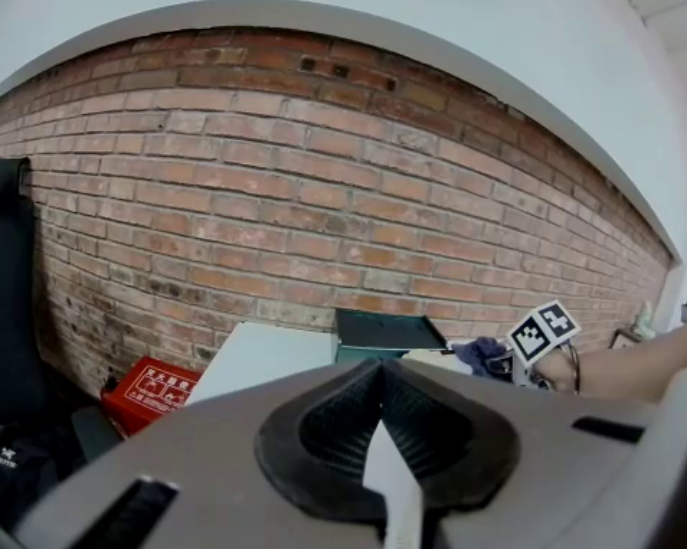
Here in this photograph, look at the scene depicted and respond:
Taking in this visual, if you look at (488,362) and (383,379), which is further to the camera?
(488,362)

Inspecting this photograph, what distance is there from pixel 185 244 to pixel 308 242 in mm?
311

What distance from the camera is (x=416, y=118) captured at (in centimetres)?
40.7

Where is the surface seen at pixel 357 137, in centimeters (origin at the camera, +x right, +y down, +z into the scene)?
(2.4, -30.1, 42.3)

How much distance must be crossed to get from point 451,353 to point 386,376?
39.2cm

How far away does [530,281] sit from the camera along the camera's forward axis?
0.55 meters

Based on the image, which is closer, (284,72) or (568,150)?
(284,72)

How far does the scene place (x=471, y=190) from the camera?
462mm

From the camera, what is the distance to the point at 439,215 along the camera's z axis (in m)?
0.48

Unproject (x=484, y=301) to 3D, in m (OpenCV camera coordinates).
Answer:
(0.414, 0.091, 0.564)

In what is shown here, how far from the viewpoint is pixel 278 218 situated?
18.72 inches

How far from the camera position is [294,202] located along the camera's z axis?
0.47 m

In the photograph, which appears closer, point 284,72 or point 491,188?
point 284,72

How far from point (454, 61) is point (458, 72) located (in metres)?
0.04

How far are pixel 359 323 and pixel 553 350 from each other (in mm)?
380

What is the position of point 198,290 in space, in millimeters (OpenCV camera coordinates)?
(-372, 46, 522)

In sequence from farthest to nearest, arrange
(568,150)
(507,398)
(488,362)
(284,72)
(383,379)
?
(568,150) → (284,72) → (488,362) → (383,379) → (507,398)

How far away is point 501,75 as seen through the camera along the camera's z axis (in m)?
0.26

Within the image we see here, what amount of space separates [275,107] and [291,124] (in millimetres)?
57

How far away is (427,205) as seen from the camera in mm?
473

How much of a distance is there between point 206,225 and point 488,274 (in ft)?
2.45

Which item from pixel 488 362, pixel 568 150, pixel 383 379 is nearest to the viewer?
pixel 383 379

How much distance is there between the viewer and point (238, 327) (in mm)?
520
